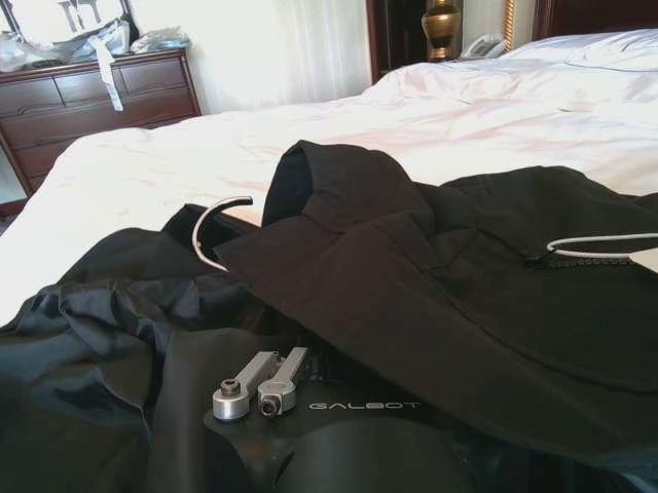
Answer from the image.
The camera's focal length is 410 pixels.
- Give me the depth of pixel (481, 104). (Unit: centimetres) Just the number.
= 91.2
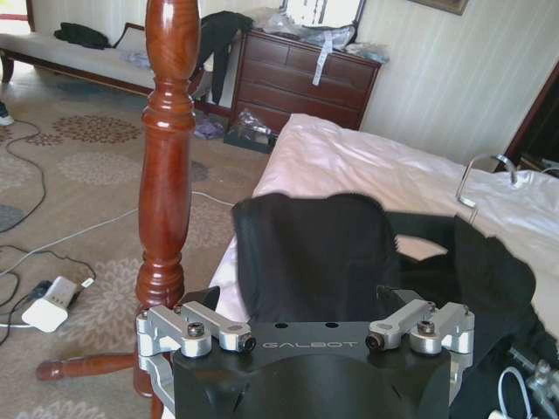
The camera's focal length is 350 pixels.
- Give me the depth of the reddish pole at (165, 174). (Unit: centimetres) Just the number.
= 60.4
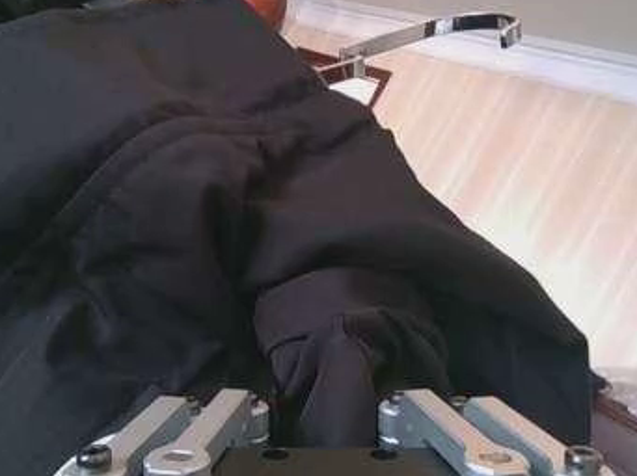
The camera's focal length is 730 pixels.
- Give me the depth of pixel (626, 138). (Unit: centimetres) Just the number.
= 374.3
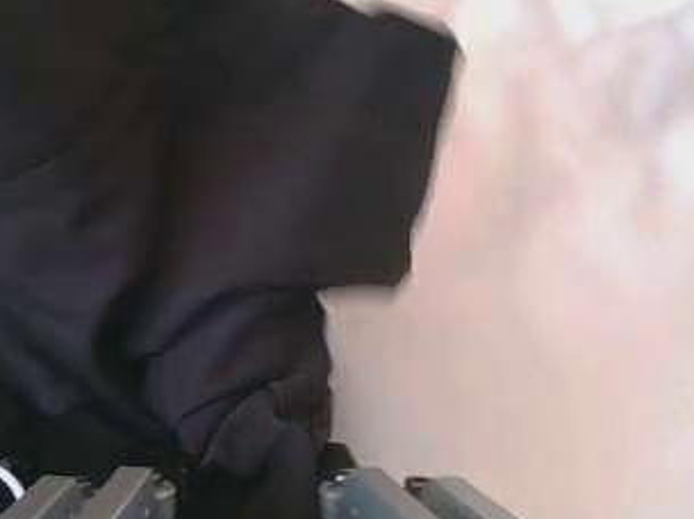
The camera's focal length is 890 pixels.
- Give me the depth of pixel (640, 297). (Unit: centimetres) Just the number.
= 39.4
